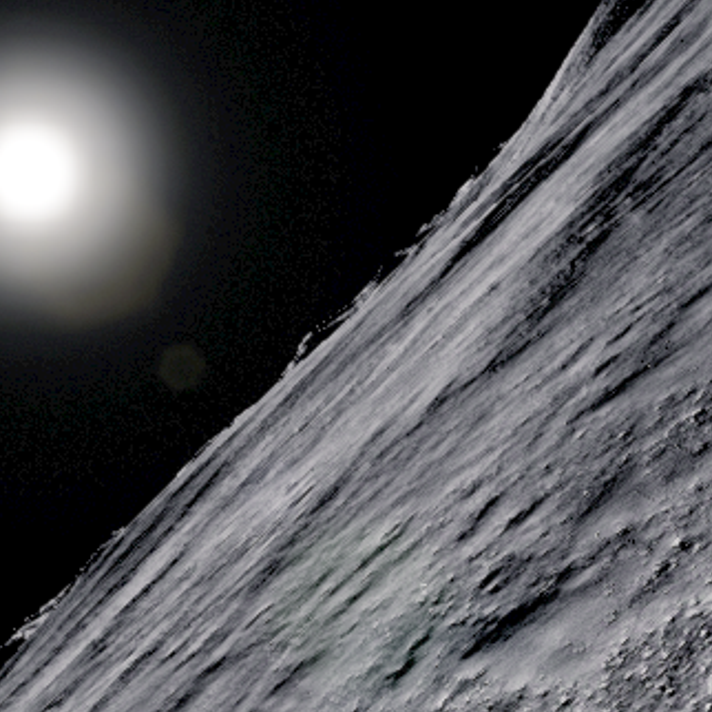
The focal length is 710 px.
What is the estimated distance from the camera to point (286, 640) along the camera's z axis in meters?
11.1

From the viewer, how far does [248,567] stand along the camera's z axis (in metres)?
18.9

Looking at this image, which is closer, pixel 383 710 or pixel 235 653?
pixel 383 710

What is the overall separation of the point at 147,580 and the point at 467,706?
37588 millimetres

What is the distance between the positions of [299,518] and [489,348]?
6.54m

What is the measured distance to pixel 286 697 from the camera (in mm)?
9085

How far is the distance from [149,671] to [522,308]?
13.2 m

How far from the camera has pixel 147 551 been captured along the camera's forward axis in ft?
182

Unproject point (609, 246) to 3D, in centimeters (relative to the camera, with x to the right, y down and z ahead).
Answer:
(527, -225, 1706)

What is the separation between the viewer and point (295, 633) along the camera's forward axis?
11035mm

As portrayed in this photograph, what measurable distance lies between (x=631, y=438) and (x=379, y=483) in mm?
7566

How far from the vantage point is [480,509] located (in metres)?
9.69

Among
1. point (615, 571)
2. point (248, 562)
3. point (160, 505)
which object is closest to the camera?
point (615, 571)

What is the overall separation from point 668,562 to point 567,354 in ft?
23.2

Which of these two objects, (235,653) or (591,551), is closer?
(591,551)

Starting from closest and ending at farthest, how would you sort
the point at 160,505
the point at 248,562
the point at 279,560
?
the point at 279,560 < the point at 248,562 < the point at 160,505

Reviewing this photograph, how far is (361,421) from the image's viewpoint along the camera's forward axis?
943 inches

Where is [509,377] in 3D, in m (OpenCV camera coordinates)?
(2.79, 0.49, 14.45)

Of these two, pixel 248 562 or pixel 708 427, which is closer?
pixel 708 427

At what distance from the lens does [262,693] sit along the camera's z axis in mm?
9875

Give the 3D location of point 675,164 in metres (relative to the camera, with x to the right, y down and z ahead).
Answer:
(7.13, -4.29, 18.71)

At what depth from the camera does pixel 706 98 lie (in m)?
22.2

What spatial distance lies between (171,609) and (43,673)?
1118 inches
